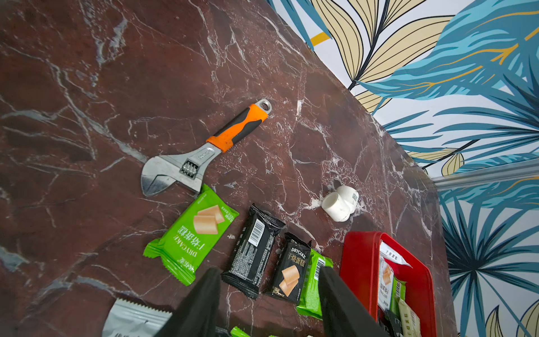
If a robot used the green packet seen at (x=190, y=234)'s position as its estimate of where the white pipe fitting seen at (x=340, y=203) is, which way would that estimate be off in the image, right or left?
left

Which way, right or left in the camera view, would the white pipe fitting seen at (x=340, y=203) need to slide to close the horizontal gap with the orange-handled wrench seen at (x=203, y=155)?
left

